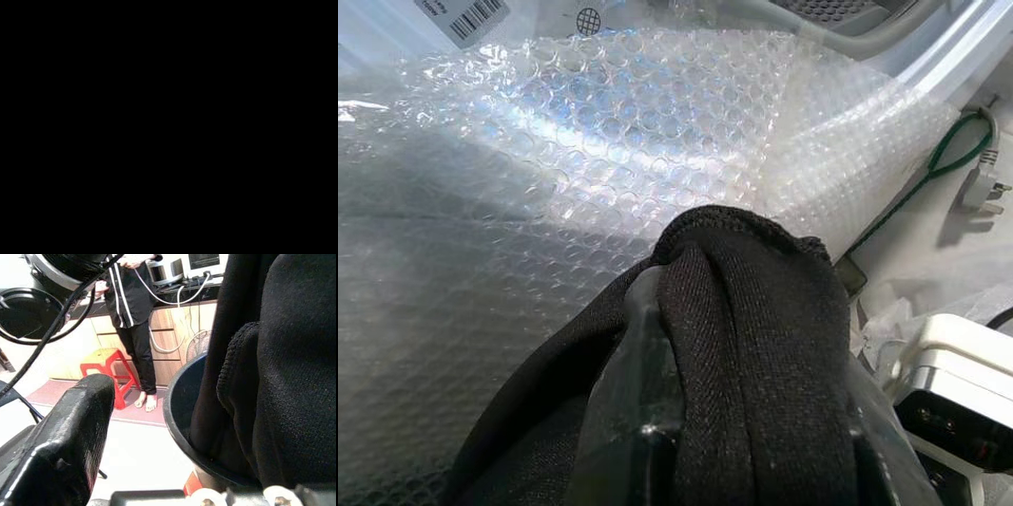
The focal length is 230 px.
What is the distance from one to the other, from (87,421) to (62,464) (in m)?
0.013

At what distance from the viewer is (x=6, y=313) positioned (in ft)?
0.790

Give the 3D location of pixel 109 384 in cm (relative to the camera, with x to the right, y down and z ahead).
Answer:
(-2.3, 0.2, 9.1)

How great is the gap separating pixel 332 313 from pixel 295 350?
1.5 centimetres

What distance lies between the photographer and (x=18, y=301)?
23.5cm

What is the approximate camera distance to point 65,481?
63 mm

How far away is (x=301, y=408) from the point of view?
0.077 metres

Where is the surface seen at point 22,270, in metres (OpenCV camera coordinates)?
(-0.146, -0.110, 0.235)

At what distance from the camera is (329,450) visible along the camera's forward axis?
7.1 centimetres

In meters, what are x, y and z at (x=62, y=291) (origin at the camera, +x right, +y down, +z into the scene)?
(-0.109, -0.091, 0.241)

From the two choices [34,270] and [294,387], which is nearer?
[294,387]

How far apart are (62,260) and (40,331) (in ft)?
0.269

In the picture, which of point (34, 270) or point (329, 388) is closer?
point (329, 388)

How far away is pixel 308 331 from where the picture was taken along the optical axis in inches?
2.94

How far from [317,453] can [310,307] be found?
4.8 centimetres

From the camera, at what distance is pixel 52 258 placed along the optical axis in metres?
0.222

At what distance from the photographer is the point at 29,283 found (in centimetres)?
23.5

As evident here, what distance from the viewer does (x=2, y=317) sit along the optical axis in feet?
0.795

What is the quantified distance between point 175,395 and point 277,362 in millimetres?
235

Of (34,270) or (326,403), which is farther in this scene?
(34,270)

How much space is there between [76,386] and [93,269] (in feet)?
0.626
